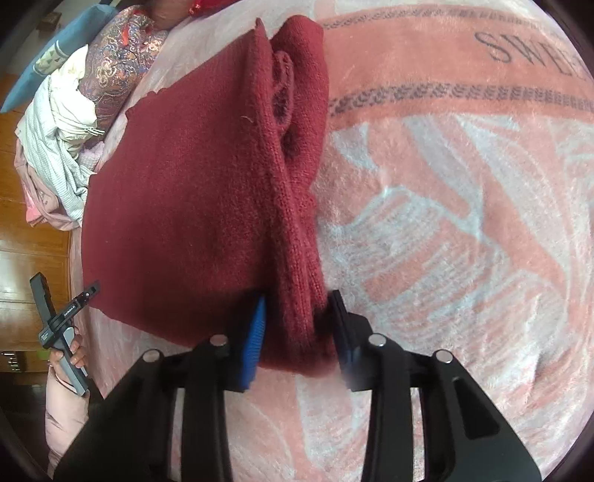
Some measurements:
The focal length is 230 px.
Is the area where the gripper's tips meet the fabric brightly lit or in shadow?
In shadow
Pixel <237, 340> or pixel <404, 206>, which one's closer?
pixel <237, 340>
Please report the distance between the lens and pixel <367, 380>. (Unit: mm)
I'd estimate 65 millimeters.
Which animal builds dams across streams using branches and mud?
Beavers build dams across streams.
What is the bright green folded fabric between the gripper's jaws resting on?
The folded fabric between the jaws is dark red, not bright green, and it rests on a pink and white sheet.
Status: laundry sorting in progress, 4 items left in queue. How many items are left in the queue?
4 items
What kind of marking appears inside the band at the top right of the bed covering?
Printed capital letters
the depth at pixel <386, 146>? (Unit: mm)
110 millimeters.
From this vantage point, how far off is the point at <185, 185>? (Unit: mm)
Looks like 142 millimeters.
